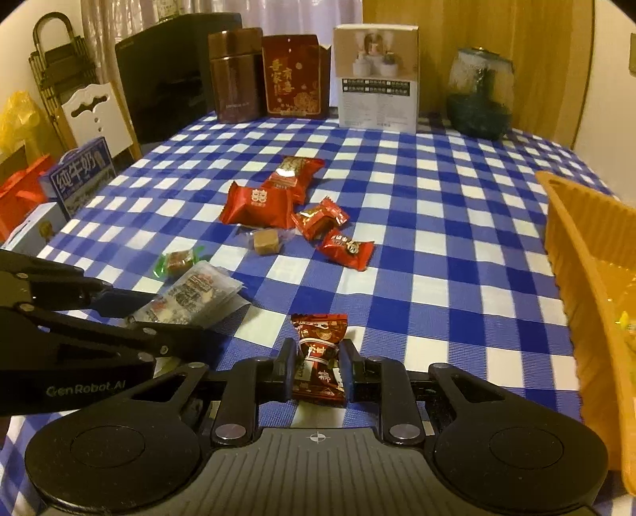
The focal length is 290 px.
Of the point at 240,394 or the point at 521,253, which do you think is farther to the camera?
the point at 521,253

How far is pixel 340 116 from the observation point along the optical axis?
45.4 centimetres

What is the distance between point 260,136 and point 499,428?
0.491 meters

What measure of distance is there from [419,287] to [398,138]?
0.302 meters

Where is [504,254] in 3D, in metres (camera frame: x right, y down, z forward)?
(0.168, -0.018, 0.227)

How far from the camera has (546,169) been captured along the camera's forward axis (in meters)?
0.355

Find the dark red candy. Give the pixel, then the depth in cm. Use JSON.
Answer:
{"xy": [318, 353], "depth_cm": 14.0}

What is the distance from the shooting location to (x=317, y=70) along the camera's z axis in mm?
426

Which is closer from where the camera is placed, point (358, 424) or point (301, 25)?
point (358, 424)

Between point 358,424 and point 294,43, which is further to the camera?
point 294,43

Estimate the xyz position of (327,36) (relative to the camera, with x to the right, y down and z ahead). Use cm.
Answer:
(5.2, -109.7, 104.1)

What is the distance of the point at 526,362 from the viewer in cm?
15.4

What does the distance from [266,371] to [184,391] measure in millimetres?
31

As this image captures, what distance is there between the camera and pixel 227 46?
0.405 meters

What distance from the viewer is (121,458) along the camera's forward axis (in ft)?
0.134

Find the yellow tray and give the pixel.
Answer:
[588,278]

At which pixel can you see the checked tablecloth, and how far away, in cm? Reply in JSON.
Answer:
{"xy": [437, 246], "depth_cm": 23.8}

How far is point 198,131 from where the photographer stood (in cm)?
50.1

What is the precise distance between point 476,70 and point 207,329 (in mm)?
520

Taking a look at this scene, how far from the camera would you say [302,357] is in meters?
0.138
